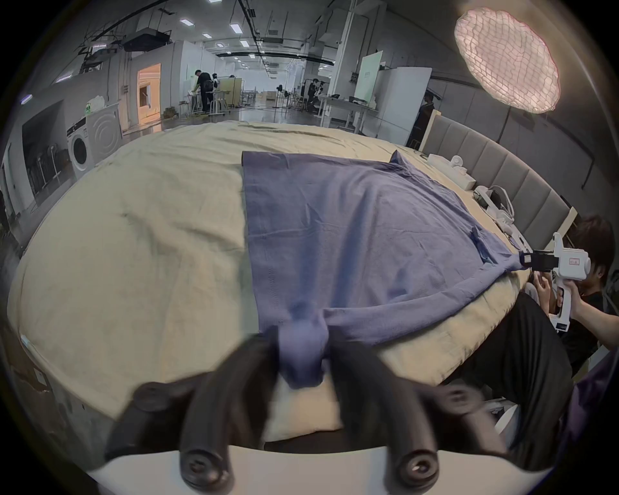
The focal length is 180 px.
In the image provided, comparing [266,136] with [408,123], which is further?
[408,123]

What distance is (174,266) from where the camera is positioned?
161 mm

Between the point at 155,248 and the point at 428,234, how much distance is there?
42.5 centimetres

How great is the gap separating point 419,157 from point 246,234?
3.852 ft

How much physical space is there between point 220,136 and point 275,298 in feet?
2.098

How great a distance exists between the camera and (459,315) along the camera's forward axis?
178 millimetres

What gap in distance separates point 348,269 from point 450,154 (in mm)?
1324

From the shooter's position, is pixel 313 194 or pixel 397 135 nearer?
pixel 313 194

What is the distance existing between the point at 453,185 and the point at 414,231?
710 mm

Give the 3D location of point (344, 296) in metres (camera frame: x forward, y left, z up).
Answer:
(0.168, -0.033, -0.046)

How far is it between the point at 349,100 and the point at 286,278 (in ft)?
13.827

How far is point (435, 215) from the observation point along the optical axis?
362mm

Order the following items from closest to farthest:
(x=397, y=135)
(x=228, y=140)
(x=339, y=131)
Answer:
(x=228, y=140) → (x=339, y=131) → (x=397, y=135)

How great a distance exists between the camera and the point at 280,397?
9.9cm

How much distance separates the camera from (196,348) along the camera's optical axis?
0.379ft

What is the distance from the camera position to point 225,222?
0.724 ft

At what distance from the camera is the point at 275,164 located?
1.160 ft

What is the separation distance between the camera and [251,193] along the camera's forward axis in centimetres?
27.3

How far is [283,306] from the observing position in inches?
6.04

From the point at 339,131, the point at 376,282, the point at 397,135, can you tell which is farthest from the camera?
the point at 397,135

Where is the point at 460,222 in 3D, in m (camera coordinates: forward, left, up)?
(0.382, -0.408, 0.071)

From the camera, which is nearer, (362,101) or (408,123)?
(408,123)

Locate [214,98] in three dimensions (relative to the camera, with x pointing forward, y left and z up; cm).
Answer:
(369.4, 279.5, 439.5)
